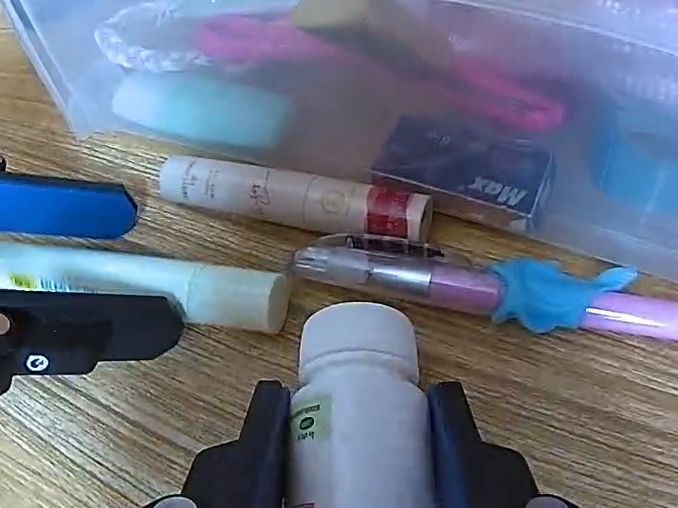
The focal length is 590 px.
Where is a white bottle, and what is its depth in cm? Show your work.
Position in the image: (361, 460)
Edges: (291, 431), (427, 431)
Apparent span = 427 − 291 = 136 px
Physical span ≈ 2.5 cm
Depth = focal length × physical span / apparent span = 590 × 2.5 / 136 = 10.8 cm
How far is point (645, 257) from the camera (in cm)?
14.0
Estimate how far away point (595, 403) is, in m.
0.127
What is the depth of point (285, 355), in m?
0.147
